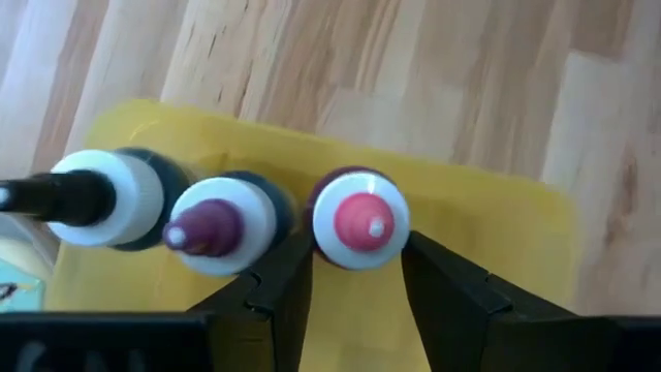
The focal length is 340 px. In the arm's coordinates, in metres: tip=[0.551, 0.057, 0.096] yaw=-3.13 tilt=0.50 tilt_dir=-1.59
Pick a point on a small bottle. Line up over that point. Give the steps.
Small bottle: at (358, 222)
Where the gripper would land: (364, 247)
Gap right in the picture: about -0.004 m
Gap up in the picture: about 0.007 m
Picture right, in the arm's axes = (cos(yaw), sin(yaw)) = (cos(-3.13), sin(-3.13)) = (-1.000, -0.012)
Picture up, in the arm's axes = (-sin(yaw), cos(yaw)) = (0.012, -1.000)
Move = gap right * picture right + gap up * picture up = -0.004 * (-1.000, -0.012) + 0.007 * (0.012, -1.000) = (0.004, -0.007) m
New position = tip + move = (0.551, 0.057) + (0.004, -0.007) = (0.555, 0.050) m
Length of the move = sqrt(0.004^2 + (-0.007)^2) = 0.008 m
Lined up to begin with (within 0.02 m)? 0.008 < 0.02, so yes
